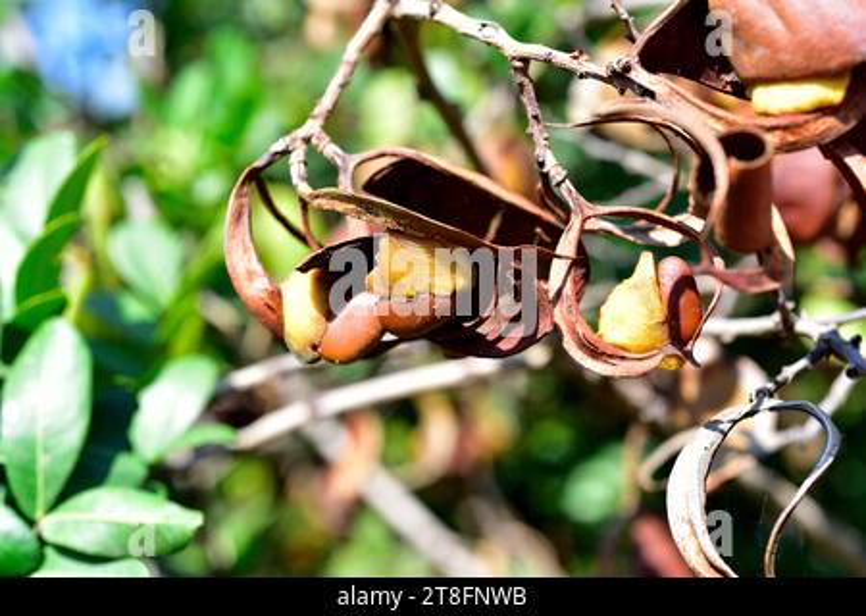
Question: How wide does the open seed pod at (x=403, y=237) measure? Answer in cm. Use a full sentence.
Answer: The width of the open seed pod at (x=403, y=237) is 3.7 centimeters.

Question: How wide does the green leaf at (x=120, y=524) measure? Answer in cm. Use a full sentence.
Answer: The width of the green leaf at (x=120, y=524) is 1.5 centimeters.

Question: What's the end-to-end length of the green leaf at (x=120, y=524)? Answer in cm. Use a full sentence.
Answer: The length of the green leaf at (x=120, y=524) is about 3.5 centimeters.

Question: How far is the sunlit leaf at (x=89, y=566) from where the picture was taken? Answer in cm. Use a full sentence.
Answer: The distance between the lens and the sunlit leaf at (x=89, y=566) is 42.1 centimeters.

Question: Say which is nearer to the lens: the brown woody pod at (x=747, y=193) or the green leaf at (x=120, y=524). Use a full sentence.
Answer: Comparing the brown woody pod at (x=747, y=193) and the green leaf at (x=120, y=524), the smaller distance from the camera belongs to the brown woody pod.

